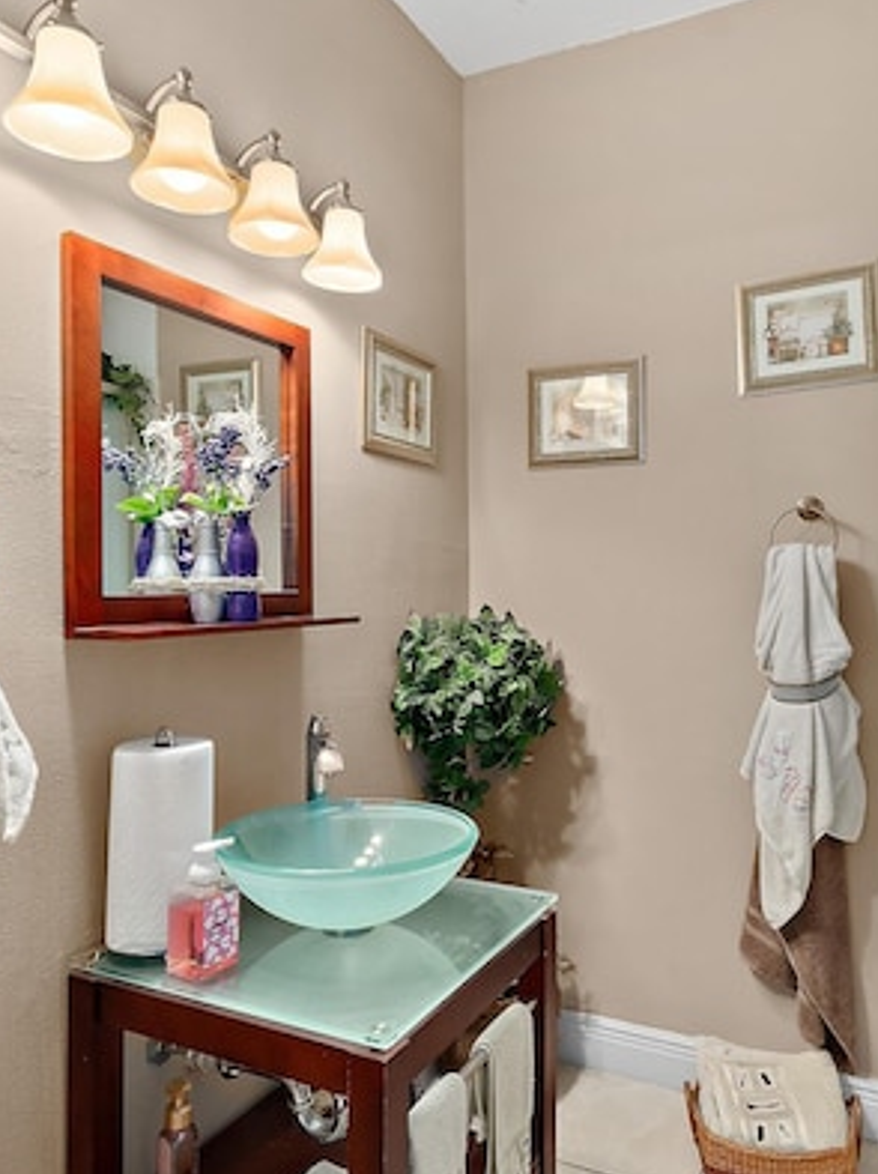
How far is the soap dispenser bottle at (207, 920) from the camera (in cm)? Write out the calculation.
Opposite edges: (206, 841), (200, 982)
Physical span: about 20.6 cm
Apparent span = sqrt((206 - 200)^2 + (982 - 841)^2) = 141 px
Focal length: about 780 px
Distance from the camera = focal length * physical span / apparent span = 780 * 20.6 / 141 = 114.0 cm
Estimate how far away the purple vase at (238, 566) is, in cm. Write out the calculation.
Opposite edges: (241, 511), (241, 622)
Physical span: about 19.0 cm
Apparent span = 622 - 511 = 111 px
Distance from the camera = focal length * physical span / apparent span = 780 * 19.0 / 111 = 133.5 cm
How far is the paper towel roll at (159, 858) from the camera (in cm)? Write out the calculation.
Opposite edges: (163, 731), (154, 958)
Physical span: about 33.5 cm
Apparent span = sqrt((163 - 154)^2 + (958 - 731)^2) = 227 px
Distance from the camera = focal length * physical span / apparent span = 780 * 33.5 / 227 = 115.1 cm
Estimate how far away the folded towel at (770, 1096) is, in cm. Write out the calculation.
Opposite edges: (692, 1081), (846, 1096)
Physical span: about 34.3 cm
Apparent span = sqrt((846 - 692)^2 + (1096 - 1081)^2) = 155 px
Distance from the camera = focal length * physical span / apparent span = 780 * 34.3 / 155 = 172.6 cm
